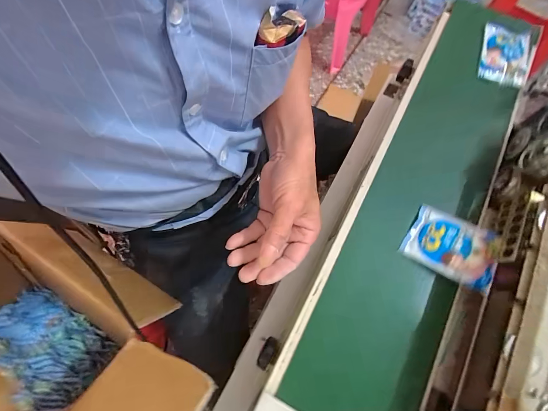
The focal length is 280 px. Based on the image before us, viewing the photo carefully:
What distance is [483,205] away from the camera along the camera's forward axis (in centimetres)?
36.8

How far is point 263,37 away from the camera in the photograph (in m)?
0.237

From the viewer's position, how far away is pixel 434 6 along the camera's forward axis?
1517 mm

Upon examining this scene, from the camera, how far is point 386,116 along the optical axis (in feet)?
1.694

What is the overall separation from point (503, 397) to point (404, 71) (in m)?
0.484

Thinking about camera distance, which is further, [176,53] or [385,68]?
[385,68]

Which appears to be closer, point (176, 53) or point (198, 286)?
point (176, 53)

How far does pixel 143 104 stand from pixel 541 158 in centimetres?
42.0

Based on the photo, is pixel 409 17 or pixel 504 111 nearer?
pixel 504 111

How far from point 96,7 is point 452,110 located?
1.770 feet

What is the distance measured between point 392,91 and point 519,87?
196 millimetres

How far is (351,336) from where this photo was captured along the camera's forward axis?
39.3 cm

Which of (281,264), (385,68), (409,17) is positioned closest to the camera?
(281,264)

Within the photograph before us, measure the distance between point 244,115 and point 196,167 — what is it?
0.260 ft

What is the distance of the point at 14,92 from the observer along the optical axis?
5.85 inches

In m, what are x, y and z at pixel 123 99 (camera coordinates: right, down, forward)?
(-0.103, -0.073, 0.191)

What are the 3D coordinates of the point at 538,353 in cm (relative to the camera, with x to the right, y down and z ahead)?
(22.7, 12.7, 23.9)

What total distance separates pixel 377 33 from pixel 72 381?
6.252 feet

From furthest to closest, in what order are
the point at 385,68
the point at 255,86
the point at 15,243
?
the point at 385,68, the point at 15,243, the point at 255,86

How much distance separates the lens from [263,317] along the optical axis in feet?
1.488

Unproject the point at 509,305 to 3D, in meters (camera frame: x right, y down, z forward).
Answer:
(0.224, 0.095, 0.265)

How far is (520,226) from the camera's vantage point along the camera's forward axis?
308mm

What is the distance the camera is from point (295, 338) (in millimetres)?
309
